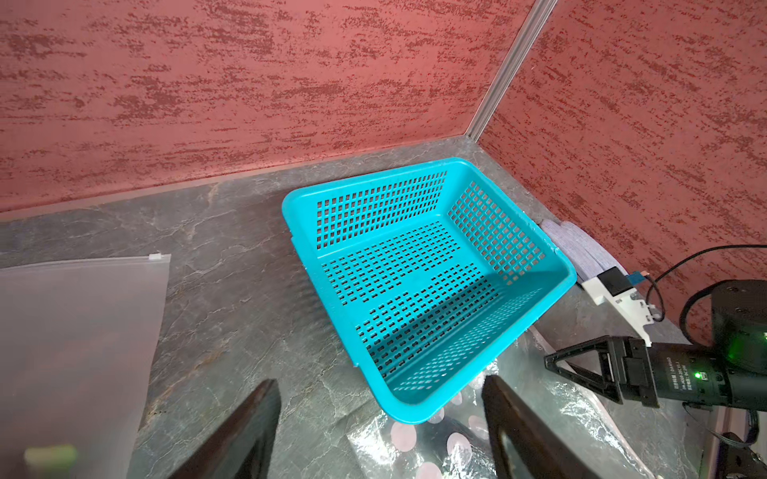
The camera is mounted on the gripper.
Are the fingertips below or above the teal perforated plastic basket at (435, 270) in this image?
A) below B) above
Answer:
A
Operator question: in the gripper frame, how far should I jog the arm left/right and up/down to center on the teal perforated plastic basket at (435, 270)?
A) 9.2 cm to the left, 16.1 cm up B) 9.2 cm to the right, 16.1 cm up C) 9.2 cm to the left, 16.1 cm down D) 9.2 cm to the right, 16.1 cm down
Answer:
D
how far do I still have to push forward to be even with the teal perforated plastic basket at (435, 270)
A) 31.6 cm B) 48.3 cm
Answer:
A
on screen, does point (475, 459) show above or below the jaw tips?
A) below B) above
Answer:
A
